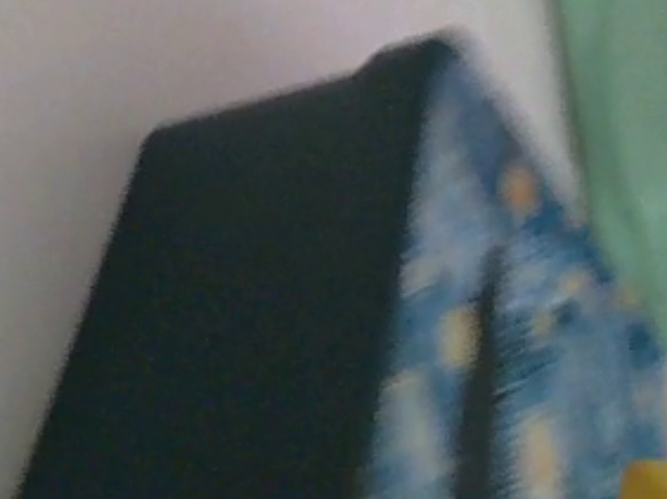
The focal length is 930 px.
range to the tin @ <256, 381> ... 6 in
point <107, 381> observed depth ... 7 in
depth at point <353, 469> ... 5 in
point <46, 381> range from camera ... 7 in
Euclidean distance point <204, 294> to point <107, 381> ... 1 in
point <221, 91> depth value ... 9 in
